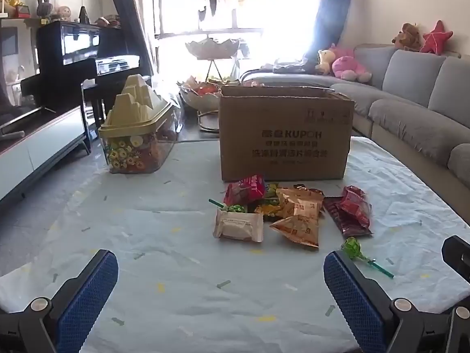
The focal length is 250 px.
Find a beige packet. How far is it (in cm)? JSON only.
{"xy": [240, 226], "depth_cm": 30.1}
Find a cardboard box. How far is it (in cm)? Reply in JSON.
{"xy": [281, 134], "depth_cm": 39.4}
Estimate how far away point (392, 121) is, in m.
1.065
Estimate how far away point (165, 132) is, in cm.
55.0
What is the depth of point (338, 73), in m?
2.216
